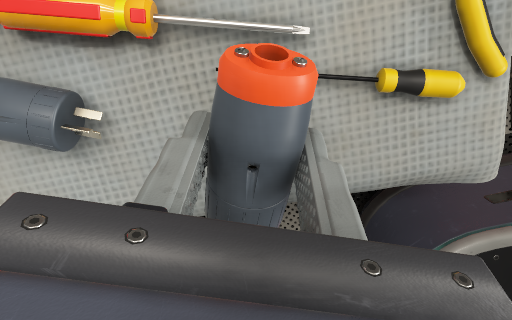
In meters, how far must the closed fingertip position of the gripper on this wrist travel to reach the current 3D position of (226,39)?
0.097

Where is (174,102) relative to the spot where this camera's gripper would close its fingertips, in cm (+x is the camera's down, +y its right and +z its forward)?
(-3.0, -5.8, 7.7)

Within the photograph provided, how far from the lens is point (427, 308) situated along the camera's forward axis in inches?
2.59

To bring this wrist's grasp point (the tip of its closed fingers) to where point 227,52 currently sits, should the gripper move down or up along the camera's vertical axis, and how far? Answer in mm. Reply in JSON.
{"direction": "up", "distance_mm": 27}

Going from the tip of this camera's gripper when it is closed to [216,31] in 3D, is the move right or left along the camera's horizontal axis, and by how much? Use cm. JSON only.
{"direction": "left", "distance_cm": 2.6}

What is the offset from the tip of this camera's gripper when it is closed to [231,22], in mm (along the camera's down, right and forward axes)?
(-75, -15, 45)

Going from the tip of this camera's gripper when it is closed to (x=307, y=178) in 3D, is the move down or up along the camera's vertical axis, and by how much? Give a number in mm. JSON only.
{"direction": "down", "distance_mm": 18}

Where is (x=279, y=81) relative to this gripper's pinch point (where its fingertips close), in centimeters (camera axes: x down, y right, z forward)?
(-1.5, 0.8, -5.1)

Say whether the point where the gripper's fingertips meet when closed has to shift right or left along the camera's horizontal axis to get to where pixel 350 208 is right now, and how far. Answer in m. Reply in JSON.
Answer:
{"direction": "right", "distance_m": 0.031}

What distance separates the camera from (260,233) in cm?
7.6

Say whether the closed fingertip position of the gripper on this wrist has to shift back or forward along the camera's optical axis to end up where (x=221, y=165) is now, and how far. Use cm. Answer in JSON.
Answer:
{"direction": "back", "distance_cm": 2.8}

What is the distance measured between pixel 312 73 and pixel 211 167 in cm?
5.8

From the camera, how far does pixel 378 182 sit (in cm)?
26.6

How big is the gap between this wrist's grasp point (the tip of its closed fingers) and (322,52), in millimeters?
103

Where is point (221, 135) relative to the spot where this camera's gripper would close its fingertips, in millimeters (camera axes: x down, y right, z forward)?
(2, -13, -35)

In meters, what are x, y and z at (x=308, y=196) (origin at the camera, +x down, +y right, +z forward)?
(0.013, 0.019, 0.121)

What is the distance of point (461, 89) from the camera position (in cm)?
22.4

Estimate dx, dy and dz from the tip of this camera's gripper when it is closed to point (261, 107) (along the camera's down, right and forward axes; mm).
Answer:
(-8, 2, -45)

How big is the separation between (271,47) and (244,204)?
6.5 centimetres

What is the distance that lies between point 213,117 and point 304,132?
36 mm
